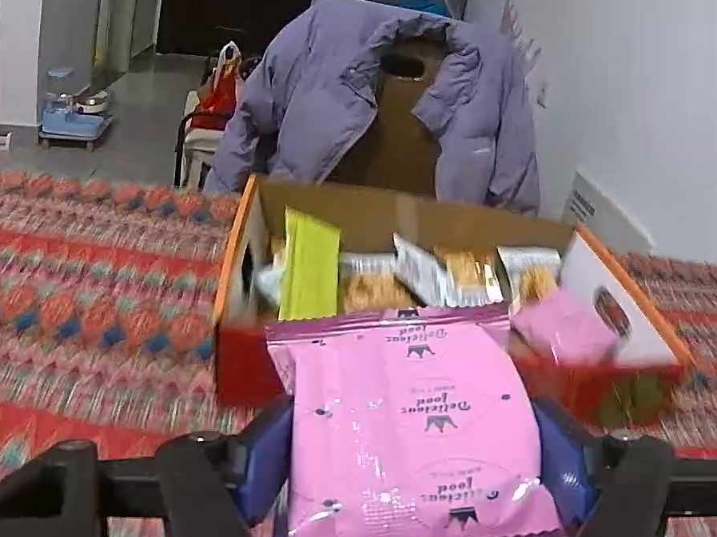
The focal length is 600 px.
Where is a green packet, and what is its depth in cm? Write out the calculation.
Pixel: (308, 266)
Edges: (282, 264), (338, 268)
Apparent span = √((338 − 282)² + (268 − 264)²) = 56 px
True span ≈ 4.4 cm
Distance from the camera = focal length × true span / apparent span = 600 × 4.4 / 56 = 47.1 cm
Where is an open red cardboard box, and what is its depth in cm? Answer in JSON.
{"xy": [248, 370], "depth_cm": 33.9}
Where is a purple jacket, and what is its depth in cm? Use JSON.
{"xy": [376, 98], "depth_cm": 119.4}
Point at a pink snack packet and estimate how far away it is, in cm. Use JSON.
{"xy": [416, 434], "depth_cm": 13.0}
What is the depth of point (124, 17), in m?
3.398
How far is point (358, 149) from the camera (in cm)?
124.8
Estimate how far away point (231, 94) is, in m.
1.492
